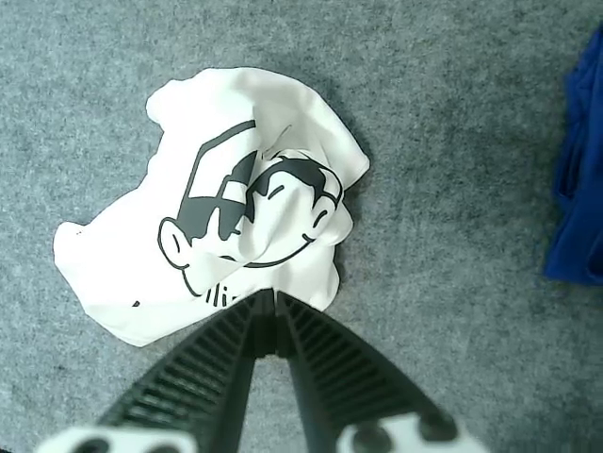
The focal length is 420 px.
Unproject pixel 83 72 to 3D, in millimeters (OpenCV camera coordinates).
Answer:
(-154, -111, 305)

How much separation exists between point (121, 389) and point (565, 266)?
29.9 cm

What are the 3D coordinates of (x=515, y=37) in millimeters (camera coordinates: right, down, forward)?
(124, -109, 245)

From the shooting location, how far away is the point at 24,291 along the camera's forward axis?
32.1 cm

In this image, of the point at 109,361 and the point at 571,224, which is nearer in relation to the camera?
the point at 571,224

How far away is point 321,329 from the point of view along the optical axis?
0.110 metres

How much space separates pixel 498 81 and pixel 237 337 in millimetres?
221

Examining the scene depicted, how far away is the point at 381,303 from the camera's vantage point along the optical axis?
0.265 meters

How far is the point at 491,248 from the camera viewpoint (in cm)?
25.0

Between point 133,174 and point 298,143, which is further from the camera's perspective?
point 133,174

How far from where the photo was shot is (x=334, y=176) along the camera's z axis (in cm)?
22.8

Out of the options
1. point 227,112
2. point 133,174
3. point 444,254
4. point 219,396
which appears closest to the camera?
point 219,396

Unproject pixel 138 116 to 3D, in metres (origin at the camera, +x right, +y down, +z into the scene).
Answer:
(-0.113, -0.077, 0.297)

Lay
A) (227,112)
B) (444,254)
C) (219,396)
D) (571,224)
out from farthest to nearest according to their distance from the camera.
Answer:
(444,254), (571,224), (227,112), (219,396)

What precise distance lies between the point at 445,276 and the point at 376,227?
0.050 meters

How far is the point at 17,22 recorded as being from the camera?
31.6cm

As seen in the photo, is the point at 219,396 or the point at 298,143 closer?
the point at 219,396

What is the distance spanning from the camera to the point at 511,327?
0.249m

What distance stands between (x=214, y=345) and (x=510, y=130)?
8.59 inches

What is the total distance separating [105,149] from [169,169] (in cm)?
12.2

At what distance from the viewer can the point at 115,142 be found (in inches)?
11.88

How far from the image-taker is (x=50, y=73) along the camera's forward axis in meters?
0.310

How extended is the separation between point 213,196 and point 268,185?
0.087 feet
